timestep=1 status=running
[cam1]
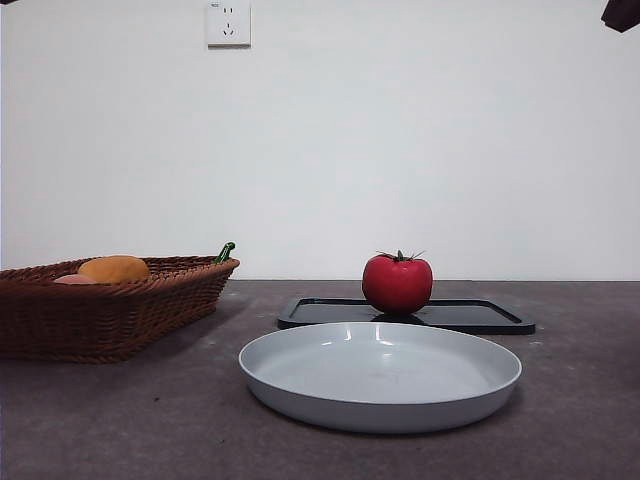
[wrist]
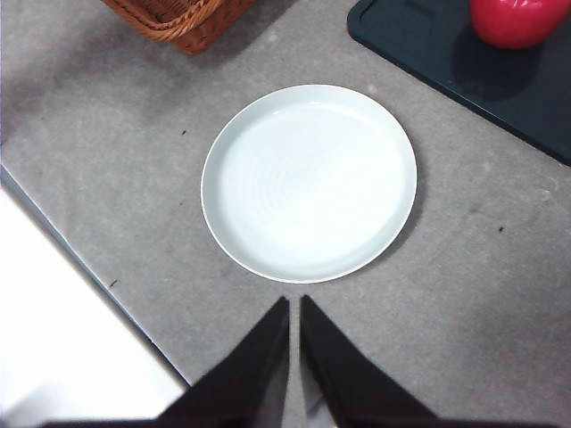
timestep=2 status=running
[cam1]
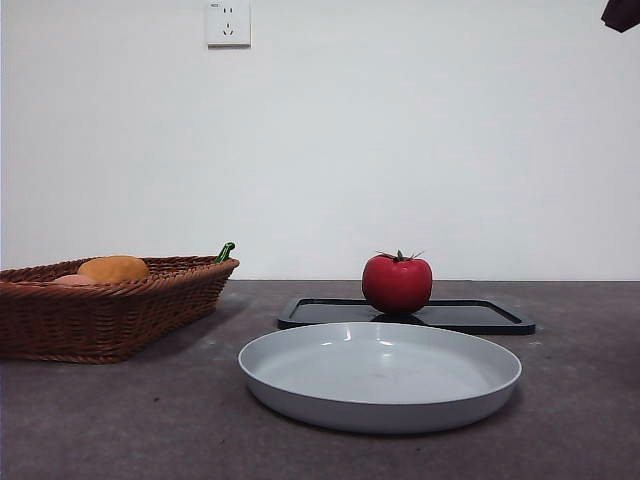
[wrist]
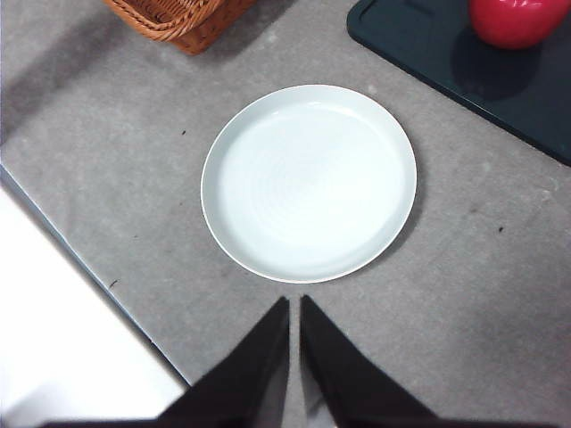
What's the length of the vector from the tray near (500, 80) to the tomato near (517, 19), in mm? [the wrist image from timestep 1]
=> about 54 millimeters
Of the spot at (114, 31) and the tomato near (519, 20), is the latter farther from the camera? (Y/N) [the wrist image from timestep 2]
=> N
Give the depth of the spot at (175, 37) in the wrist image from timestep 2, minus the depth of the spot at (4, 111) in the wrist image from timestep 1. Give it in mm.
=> -82 millimeters
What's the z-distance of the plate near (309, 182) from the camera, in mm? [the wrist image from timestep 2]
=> about 358 millimeters
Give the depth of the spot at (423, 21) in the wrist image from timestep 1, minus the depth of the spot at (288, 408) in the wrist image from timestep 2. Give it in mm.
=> 91 millimeters
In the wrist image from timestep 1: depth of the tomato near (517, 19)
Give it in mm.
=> about 318 millimeters
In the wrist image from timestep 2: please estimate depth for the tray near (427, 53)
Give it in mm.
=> about 380 millimeters
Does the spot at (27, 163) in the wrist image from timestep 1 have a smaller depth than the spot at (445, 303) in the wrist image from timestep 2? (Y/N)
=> N
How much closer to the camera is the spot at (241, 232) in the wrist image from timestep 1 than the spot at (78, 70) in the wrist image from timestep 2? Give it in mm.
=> 106 millimeters
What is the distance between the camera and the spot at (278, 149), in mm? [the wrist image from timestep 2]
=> about 375 millimeters
